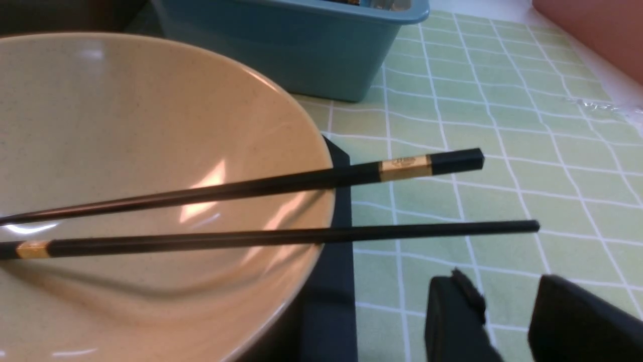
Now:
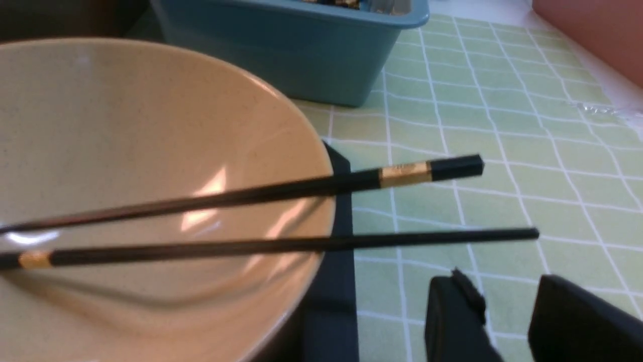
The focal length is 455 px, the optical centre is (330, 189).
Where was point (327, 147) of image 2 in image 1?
[327, 141]
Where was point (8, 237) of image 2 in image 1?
[6, 227]
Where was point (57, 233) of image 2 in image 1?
[55, 224]
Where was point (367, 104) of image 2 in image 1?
[366, 99]
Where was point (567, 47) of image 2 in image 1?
[568, 43]
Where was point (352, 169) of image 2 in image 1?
[352, 163]
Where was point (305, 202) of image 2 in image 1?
[305, 195]
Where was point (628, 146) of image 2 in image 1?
[628, 142]
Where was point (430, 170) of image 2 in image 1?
[430, 163]
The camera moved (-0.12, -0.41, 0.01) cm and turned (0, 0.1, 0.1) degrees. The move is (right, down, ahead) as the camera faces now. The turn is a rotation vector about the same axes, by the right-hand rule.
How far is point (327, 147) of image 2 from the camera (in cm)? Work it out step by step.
Same point in image 1: (327, 141)
Lens distortion: small
Corrected for the turn = (327, 141) rotated by (0, -0.1, -0.1) degrees = (326, 141)
Disparity in y = 141 − 147 = -6 px, too small to triangulate
Estimated depth ≈ 30.7 cm
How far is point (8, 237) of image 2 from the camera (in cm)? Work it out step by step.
Same point in image 1: (6, 227)
Lens distortion: small
Corrected for the turn = (6, 227) rotated by (0, -0.1, -0.1) degrees = (5, 228)
Disparity in y = 228 − 237 = -9 px, too small to triangulate
Estimated depth ≈ 24.6 cm
